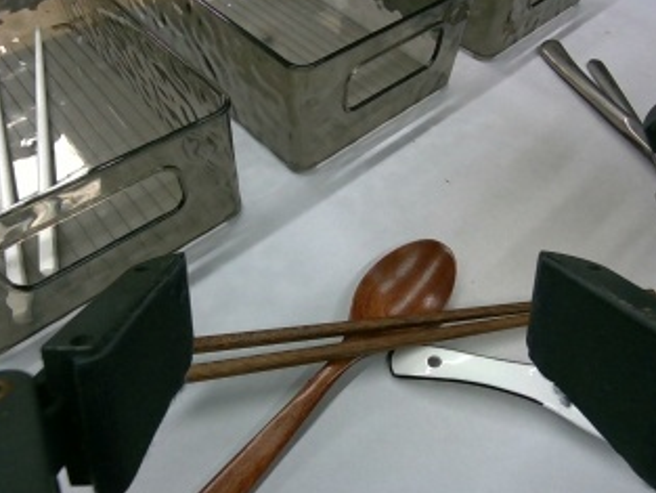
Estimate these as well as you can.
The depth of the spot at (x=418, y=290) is 22.3 cm.
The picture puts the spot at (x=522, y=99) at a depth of 33.7 cm.
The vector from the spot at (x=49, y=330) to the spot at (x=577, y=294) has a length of 22.8 cm.
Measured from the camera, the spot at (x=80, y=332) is 6.6 cm away.
